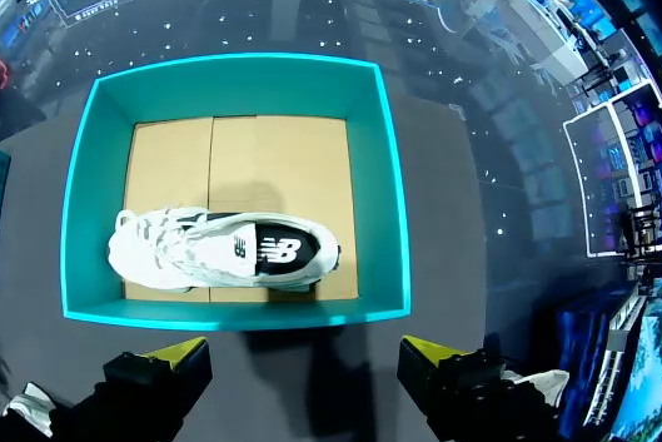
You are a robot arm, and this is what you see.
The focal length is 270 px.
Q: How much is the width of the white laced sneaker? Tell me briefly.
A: The span of the white laced sneaker from edge to edge is 3.0 inches.
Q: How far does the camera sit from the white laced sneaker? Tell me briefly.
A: From the viewpoint of this photo, the white laced sneaker is 10.5 inches away.
